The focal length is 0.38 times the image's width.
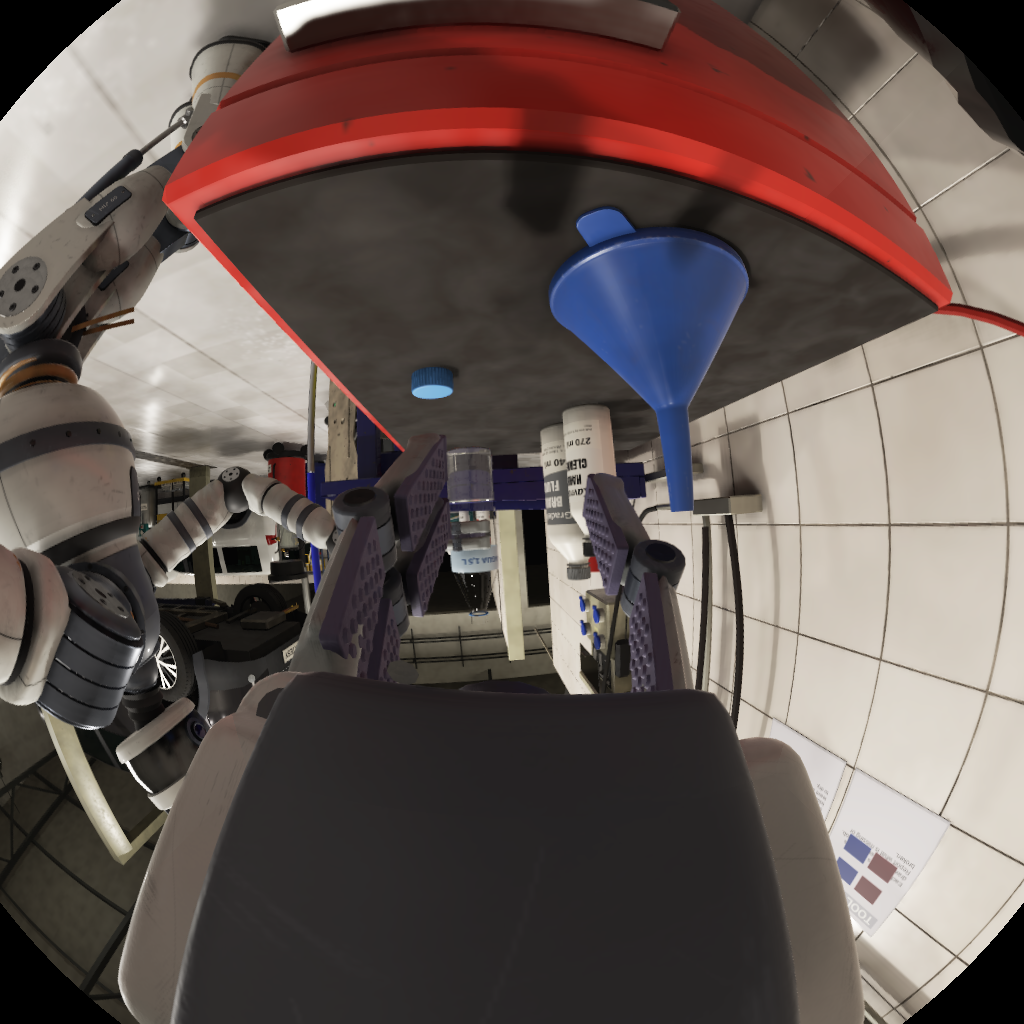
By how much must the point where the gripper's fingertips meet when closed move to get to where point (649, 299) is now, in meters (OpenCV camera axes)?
(0.060, -0.096, 0.016)

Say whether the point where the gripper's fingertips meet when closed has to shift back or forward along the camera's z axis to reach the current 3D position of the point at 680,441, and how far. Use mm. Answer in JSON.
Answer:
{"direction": "forward", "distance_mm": 43}

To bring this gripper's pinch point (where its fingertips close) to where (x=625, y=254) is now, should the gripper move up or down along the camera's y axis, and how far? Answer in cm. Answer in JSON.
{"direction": "up", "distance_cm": 11.4}

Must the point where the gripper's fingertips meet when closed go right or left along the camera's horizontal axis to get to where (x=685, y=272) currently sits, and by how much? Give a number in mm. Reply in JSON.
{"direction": "right", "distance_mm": 76}

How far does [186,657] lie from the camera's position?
1.859 metres

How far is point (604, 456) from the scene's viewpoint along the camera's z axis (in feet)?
1.359

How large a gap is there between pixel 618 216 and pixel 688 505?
13.7 cm

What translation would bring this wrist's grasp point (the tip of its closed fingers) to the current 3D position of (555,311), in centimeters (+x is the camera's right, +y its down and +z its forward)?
(2.3, -11.3, 6.4)

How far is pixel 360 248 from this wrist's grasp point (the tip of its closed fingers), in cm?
13.5

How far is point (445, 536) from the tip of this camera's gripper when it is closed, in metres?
0.030

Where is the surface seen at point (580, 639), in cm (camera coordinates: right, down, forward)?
(40.0, 74.5, 216.2)

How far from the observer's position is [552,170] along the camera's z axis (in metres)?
0.101

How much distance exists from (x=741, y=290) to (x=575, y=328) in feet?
0.310

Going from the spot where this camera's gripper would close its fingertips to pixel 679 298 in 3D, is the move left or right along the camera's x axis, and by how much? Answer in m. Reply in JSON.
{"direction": "right", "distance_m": 0.074}

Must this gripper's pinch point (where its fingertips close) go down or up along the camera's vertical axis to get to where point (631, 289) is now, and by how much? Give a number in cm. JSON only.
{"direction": "up", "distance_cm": 10.1}

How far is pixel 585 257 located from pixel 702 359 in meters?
0.074

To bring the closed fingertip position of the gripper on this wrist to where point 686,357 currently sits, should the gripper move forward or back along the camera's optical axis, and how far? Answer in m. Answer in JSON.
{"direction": "forward", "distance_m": 0.028}

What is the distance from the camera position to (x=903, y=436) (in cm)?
32.2

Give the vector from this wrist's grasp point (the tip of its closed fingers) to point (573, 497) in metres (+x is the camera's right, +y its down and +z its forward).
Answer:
(0.067, -0.017, 0.294)

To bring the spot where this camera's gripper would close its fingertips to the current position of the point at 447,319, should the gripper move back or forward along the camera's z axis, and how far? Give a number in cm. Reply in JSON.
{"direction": "forward", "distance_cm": 8.0}
